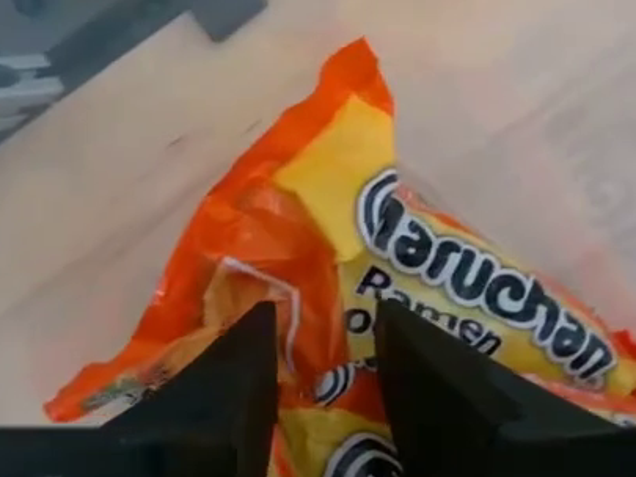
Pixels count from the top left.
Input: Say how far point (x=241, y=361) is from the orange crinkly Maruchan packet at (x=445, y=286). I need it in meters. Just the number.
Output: 0.047
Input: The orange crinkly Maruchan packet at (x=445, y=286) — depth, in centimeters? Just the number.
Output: 10.3
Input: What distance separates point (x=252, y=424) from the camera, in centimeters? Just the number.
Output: 6.9
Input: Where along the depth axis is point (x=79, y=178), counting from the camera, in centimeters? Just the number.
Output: 17.6
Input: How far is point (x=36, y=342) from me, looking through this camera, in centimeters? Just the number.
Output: 17.0
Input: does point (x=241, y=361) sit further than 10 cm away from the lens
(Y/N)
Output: N
